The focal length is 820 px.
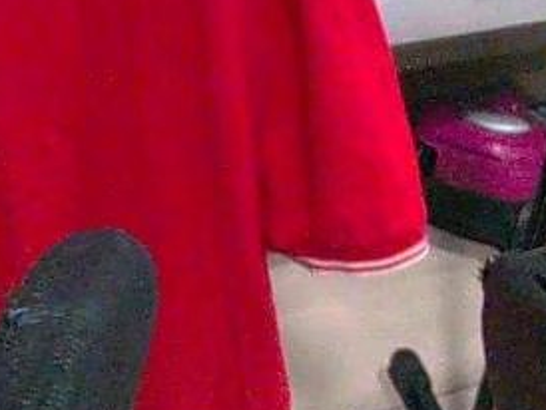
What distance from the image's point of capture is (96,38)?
432 mm

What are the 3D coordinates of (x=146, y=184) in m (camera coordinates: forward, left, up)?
(0.478, 0.075, 0.012)

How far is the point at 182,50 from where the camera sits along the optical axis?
1.362 ft

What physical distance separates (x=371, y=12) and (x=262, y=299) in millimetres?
196

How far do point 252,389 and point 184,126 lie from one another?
8.57 inches

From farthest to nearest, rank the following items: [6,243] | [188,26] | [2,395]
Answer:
1. [6,243]
2. [188,26]
3. [2,395]

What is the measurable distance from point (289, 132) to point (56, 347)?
355mm

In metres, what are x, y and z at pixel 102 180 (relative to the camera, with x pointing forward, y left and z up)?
(0.489, 0.103, 0.015)

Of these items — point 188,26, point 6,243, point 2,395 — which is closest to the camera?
point 2,395

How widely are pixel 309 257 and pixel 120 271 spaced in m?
0.37

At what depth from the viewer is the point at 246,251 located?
47.3 centimetres

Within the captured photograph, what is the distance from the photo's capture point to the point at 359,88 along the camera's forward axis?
386 millimetres

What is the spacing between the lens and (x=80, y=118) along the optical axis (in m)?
0.47

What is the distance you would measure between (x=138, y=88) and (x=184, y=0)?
0.06 meters

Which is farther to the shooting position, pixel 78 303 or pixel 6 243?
pixel 6 243

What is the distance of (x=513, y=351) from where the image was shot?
0.09 meters

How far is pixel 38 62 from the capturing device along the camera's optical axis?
1.473ft

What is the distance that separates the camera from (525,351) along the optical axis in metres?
0.09

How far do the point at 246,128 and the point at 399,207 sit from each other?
89 mm

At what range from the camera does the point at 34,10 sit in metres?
0.43

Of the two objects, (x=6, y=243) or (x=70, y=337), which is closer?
(x=70, y=337)

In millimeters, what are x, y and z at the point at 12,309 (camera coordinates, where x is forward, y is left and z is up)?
(78, 25, -10)
